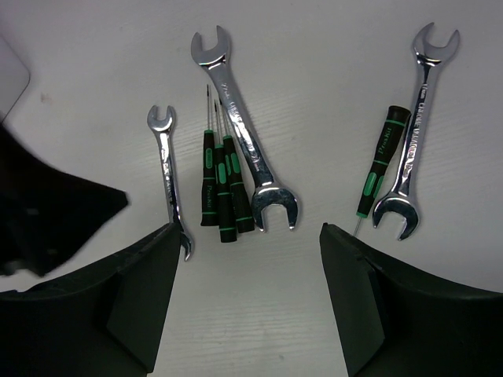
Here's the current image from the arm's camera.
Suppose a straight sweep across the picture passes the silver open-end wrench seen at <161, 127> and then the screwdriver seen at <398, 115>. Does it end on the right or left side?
right
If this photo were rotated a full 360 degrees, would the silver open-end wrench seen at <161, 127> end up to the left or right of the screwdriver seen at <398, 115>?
left
